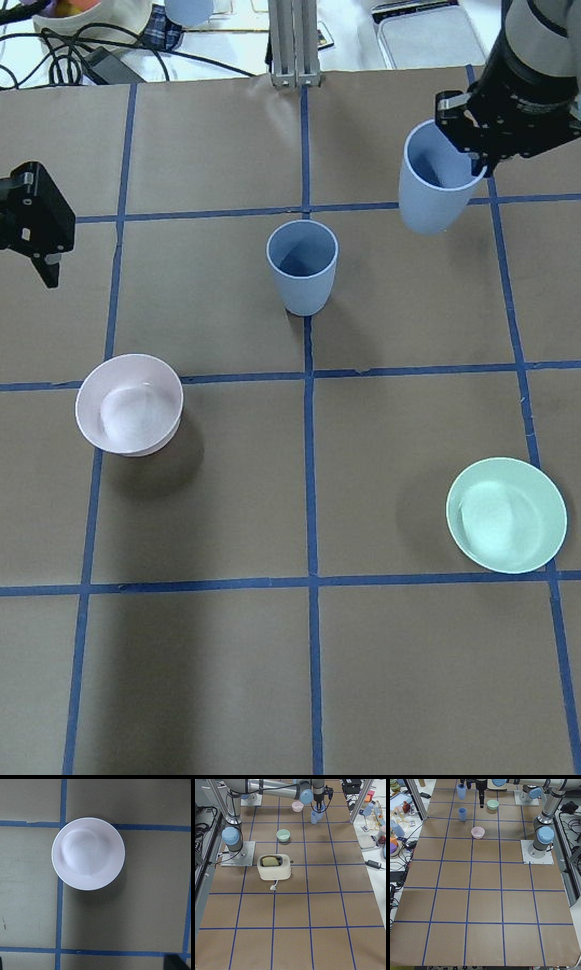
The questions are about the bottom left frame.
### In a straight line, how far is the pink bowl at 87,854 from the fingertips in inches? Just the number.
12.7

